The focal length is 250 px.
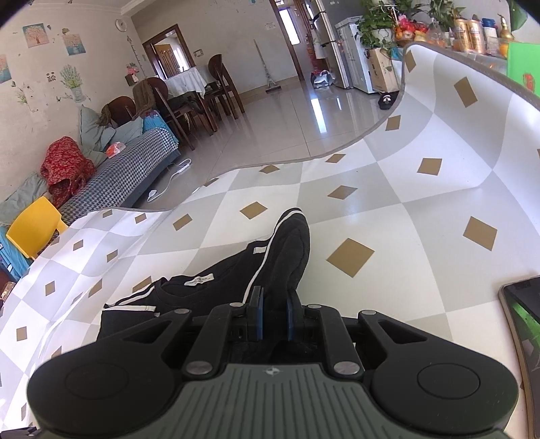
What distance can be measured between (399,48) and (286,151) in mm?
1155

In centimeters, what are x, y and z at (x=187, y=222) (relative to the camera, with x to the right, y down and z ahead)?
(-18.6, -2.6, 53.9)

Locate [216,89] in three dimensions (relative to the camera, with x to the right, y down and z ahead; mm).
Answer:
(-661, -1733, 2611)

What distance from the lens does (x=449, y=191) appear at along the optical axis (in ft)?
1.02

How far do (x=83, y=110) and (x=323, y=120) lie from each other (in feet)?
7.21

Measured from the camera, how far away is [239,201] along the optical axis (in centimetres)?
53.7

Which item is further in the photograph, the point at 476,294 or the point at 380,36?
the point at 380,36

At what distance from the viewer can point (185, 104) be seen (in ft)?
7.09

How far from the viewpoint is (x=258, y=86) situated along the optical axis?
13.491 feet

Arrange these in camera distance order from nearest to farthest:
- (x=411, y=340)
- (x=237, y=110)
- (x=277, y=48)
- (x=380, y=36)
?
(x=411, y=340)
(x=380, y=36)
(x=237, y=110)
(x=277, y=48)

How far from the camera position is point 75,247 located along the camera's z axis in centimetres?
67.7

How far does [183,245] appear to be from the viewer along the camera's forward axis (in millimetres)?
472

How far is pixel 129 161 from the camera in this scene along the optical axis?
4.818 ft

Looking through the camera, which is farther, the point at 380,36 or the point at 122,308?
the point at 380,36

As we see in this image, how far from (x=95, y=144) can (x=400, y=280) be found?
2.38m

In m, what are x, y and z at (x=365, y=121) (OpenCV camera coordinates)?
(0.648, -0.776, 1.523)

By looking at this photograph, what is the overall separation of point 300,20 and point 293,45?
55.4 centimetres

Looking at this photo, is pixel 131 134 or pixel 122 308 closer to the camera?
pixel 122 308

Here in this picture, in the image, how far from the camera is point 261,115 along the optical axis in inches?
99.78

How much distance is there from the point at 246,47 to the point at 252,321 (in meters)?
4.93

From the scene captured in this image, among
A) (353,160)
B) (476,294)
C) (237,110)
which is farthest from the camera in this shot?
(237,110)

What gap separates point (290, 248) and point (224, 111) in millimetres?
3277

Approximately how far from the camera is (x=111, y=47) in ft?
6.74
